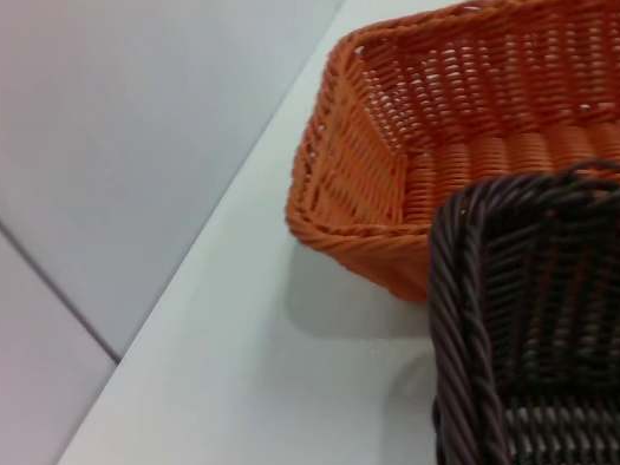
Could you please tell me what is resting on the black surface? The surface is actually white, and two woven baskets are on it.
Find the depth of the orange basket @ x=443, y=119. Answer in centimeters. 50.8
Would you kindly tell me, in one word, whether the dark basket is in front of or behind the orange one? Front
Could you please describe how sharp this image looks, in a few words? Slightly soft and blurry
